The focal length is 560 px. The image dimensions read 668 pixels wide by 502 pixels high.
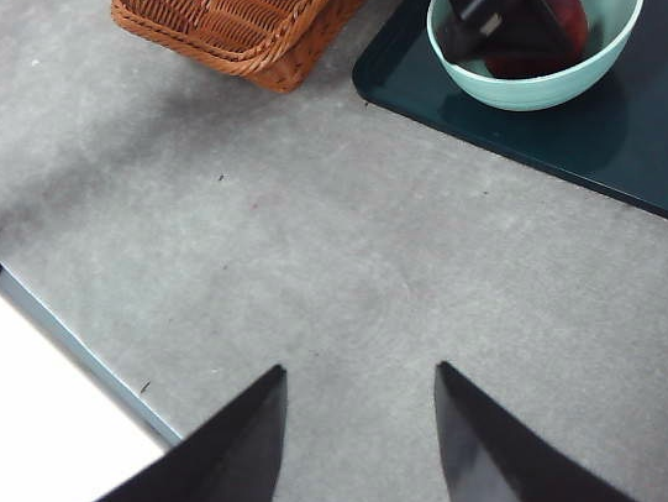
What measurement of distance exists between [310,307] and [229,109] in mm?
195

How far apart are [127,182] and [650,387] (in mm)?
390

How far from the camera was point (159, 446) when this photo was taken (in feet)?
1.126

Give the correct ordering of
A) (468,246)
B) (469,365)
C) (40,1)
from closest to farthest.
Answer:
(469,365) → (468,246) → (40,1)

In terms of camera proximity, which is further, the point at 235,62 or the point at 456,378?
the point at 235,62

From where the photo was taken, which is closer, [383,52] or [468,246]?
[468,246]

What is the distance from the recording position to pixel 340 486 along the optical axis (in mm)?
297

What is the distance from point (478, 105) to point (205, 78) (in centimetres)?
23.8

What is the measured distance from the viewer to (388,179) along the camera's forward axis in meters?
0.369

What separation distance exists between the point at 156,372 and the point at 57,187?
21.1 cm

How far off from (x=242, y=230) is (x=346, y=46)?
0.169 metres

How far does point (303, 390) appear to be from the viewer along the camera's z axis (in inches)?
12.84

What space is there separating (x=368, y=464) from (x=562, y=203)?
0.183 meters

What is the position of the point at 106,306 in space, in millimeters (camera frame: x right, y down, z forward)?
(-162, 39, 406)

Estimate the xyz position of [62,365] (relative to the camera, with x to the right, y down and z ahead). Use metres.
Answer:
(-0.188, 0.079, 0.397)

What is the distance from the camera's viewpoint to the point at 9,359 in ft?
1.364

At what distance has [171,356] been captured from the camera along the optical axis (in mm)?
368

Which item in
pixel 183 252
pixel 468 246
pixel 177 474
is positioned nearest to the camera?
pixel 177 474

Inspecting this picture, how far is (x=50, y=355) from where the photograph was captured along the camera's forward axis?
40.4cm

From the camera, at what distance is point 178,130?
461 millimetres

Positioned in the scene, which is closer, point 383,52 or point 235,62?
point 235,62

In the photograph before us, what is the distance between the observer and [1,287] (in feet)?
1.492

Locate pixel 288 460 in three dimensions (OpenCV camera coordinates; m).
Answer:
(-0.025, 0.116, 0.312)
